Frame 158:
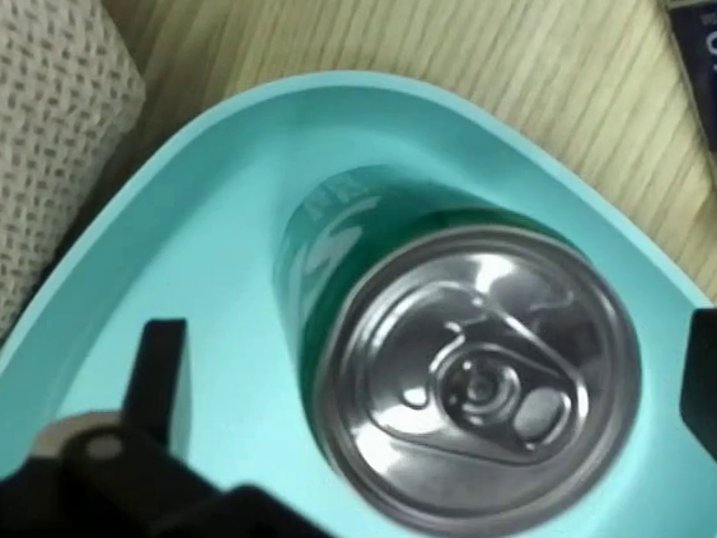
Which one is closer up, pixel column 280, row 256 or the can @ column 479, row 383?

the can @ column 479, row 383

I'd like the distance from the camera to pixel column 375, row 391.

about 153 mm

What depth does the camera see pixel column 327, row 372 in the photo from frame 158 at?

about 151 mm

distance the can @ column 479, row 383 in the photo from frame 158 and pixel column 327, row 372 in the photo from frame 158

about 25 mm

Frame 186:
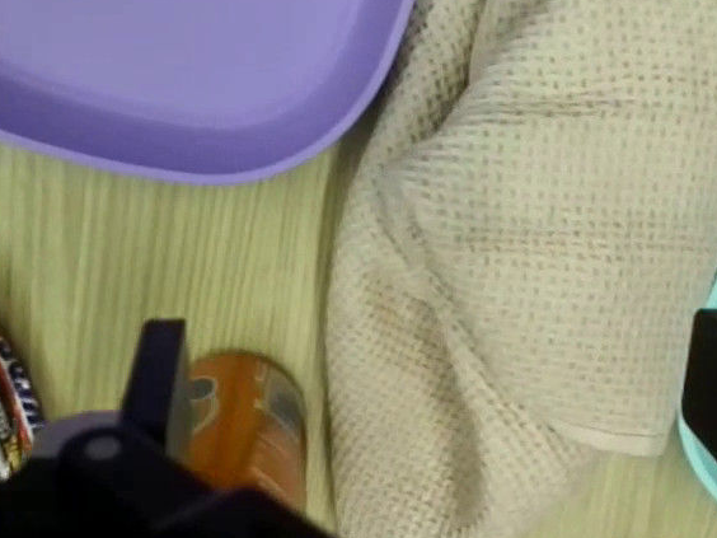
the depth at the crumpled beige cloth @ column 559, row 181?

about 270 mm

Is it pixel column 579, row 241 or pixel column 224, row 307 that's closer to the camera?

pixel column 579, row 241

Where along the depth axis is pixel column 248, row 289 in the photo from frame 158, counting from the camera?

about 254 mm

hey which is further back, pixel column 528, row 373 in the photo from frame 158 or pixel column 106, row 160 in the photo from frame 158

pixel column 106, row 160 in the photo from frame 158

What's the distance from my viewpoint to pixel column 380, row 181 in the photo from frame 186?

about 277 mm

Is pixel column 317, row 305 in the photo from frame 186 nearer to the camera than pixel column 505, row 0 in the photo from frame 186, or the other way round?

pixel column 505, row 0 in the photo from frame 186

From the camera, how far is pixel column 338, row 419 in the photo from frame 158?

about 153 mm

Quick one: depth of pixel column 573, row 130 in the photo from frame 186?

about 268 mm

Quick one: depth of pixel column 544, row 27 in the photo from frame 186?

about 269 mm

